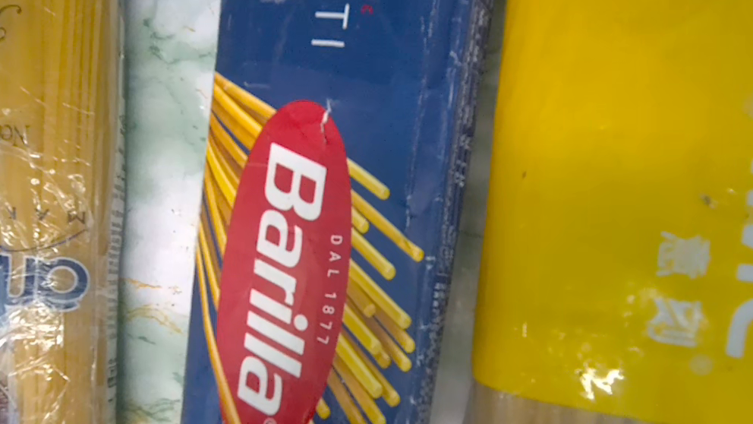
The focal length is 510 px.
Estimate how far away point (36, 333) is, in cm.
16.8
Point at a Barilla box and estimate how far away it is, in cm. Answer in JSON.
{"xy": [316, 274], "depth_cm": 12.4}
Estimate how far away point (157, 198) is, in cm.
18.8
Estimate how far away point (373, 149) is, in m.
0.12
